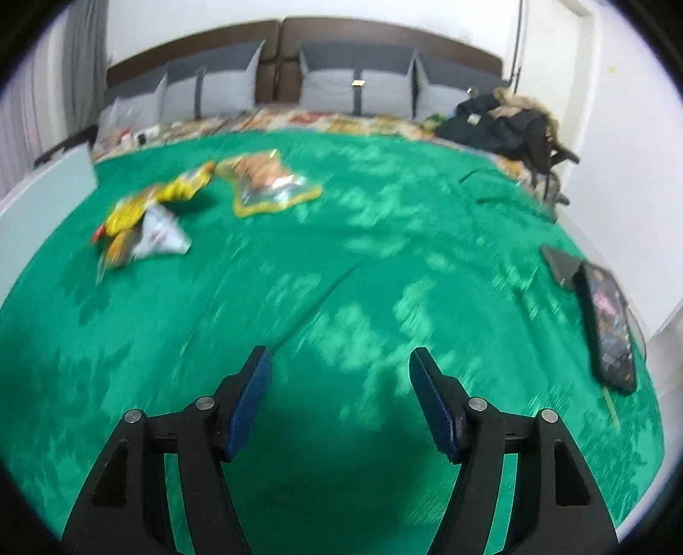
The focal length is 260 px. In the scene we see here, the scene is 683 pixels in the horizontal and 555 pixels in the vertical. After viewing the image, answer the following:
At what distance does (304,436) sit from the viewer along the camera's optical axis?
0.115 metres

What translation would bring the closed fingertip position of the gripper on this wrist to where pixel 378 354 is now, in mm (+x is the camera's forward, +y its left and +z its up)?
(22, -23, -6)

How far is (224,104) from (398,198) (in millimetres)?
1195

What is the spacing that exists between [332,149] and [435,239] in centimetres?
27.9

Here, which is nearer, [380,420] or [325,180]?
[380,420]

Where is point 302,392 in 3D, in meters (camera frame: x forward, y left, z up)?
(0.132, 0.019, -0.059)

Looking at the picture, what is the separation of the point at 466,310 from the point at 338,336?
9.9 centimetres

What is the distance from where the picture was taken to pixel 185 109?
0.949m

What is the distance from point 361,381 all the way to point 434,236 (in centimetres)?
16.6

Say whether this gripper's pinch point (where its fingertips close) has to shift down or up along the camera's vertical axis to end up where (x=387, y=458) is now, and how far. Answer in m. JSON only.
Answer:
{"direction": "down", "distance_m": 0.051}

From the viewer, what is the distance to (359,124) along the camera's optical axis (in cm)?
91.0

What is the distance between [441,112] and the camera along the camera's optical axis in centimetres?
101.4

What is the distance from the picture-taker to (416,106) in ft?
3.476

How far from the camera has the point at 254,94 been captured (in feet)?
3.407

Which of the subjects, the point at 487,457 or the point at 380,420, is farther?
the point at 380,420

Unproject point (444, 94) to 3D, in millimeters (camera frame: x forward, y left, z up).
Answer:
(971, -524, 921)

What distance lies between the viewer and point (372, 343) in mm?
156

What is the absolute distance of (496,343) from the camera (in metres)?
0.158

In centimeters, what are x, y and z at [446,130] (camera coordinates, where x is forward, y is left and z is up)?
(89.4, -45.0, 63.1)

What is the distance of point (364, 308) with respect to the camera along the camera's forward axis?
17.6 cm

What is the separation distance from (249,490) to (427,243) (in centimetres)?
23.3

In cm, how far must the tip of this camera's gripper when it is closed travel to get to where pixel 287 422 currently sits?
4.5

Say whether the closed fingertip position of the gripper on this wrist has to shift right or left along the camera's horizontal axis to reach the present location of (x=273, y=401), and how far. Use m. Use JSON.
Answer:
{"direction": "left", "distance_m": 0.035}

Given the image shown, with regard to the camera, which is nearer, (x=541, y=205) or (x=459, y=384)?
(x=459, y=384)

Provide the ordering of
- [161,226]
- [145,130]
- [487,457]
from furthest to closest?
[145,130] > [161,226] > [487,457]

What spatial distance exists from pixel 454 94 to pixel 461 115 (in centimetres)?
14.3

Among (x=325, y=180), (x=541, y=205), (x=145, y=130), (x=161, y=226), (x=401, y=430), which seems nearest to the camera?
(x=401, y=430)
